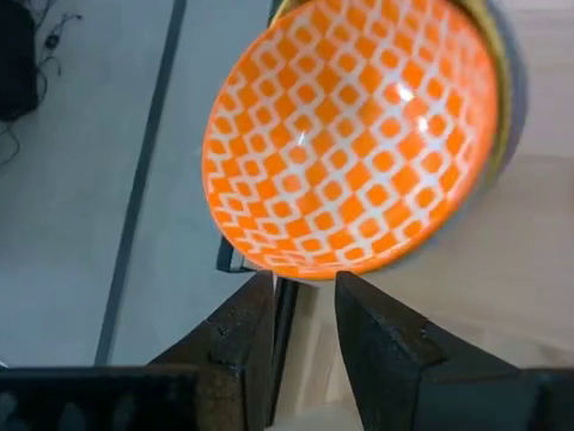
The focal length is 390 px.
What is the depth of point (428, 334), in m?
0.069
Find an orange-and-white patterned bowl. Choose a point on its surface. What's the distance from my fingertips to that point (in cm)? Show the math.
Where the fingertips would meet: at (305, 287), depth ≈ 11.0 cm
Orange-and-white patterned bowl: at (355, 132), depth ≈ 18.1 cm
Ahead = object depth - fingertip depth = 18.1 - 11.0 = 7.1 cm
Right of the fingertips ≈ 3.0 cm
Down from the fingertips ≈ -6.0 cm
Total distance = √(ahead² + right² + down²) = √(7.1² + 3.0² + (-6.0)²) = 9.8 cm
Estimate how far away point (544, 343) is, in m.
0.213
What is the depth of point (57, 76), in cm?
197.5
